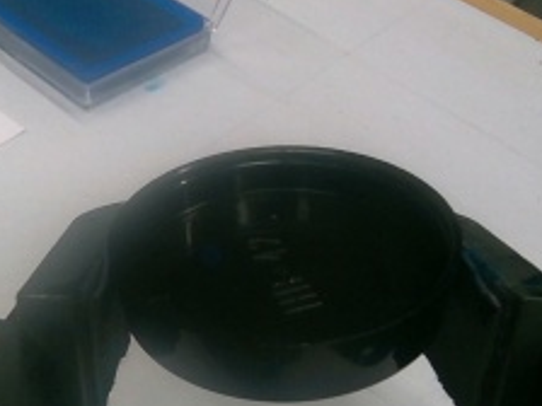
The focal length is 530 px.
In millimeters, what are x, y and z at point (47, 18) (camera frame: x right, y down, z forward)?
(-107, -88, 245)

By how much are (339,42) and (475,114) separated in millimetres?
89

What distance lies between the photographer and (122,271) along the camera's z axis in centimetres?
7.1

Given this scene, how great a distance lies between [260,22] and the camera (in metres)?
0.320

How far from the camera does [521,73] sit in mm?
357

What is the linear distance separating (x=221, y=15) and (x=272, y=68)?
3.8 cm

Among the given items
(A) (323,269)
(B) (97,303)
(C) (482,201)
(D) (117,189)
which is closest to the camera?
(B) (97,303)

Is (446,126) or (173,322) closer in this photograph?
(173,322)

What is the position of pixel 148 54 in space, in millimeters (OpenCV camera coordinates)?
(-58, -70, 245)

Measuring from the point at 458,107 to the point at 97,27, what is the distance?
0.200 m

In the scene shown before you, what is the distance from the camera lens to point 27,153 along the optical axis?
204 mm

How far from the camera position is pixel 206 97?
0.846 feet

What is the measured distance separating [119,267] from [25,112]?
0.177 m

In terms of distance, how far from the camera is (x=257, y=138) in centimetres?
24.6

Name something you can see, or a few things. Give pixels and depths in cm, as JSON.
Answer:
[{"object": "round black cap", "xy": [284, 269], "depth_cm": 8.6}]

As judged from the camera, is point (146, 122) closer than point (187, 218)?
No

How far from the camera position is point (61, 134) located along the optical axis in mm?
216

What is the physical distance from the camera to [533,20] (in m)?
0.476
